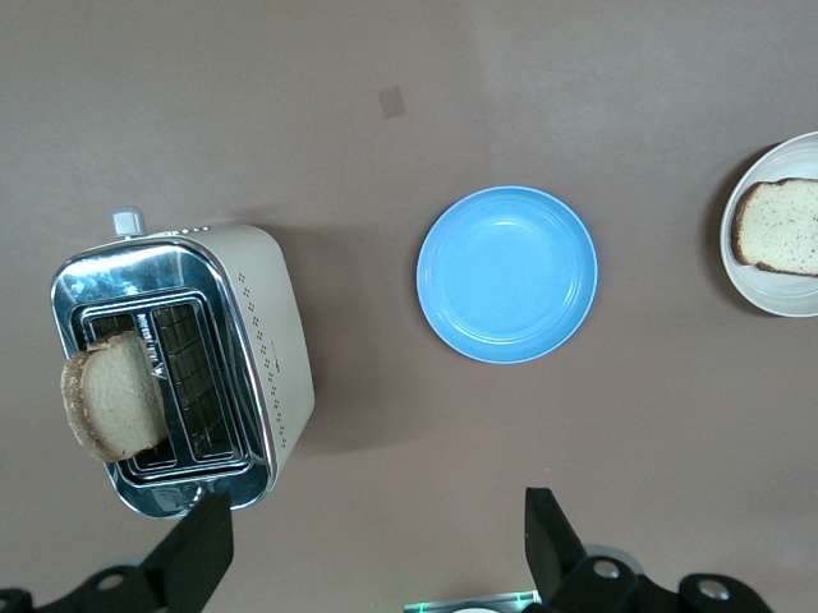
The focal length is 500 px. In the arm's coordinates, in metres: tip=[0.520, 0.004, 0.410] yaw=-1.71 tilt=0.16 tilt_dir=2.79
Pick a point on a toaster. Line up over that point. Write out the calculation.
Toaster: pixel (262, 346)
Spot straight below the gripper: (415, 280)
Gap right in the image ~ -0.133 m
Gap up in the image ~ -0.034 m
Image right, in the arm's axes = (cos(yaw), sin(yaw)) = (cos(-1.71), sin(-1.71)) = (-0.139, -0.990)
Image up, in the arm's axes = (-sin(yaw), cos(yaw)) = (0.990, -0.139)
Move = gap right * image right + gap up * image up = -0.133 * (-0.139, -0.990) + (-0.034) * (0.990, -0.139) = (-0.015, 0.136) m
Target = tip + move = (0.520, 0.004) + (-0.015, 0.136) = (0.505, 0.140) m
Distance to move = sqrt((-0.015)**2 + 0.136**2) = 0.137 m
Lined up before moving (within 0.02 m)? 0.137 >= 0.02, so no
